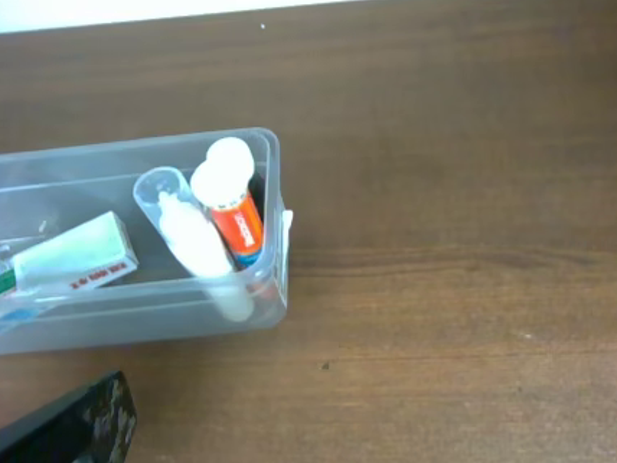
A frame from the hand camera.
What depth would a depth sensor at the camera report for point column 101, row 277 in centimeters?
roughly 41.5 centimeters
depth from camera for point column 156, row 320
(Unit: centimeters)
roughly 35.3 centimeters
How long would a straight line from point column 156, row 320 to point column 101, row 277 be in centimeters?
roughly 9.3 centimeters
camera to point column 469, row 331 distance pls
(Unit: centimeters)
roughly 34.8 centimeters
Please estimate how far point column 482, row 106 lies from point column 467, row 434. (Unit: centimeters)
roughly 33.0 centimeters
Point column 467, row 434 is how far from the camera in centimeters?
roughly 30.9 centimeters
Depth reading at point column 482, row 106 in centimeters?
roughly 47.9 centimeters
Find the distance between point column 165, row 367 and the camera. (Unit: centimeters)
roughly 37.7 centimeters
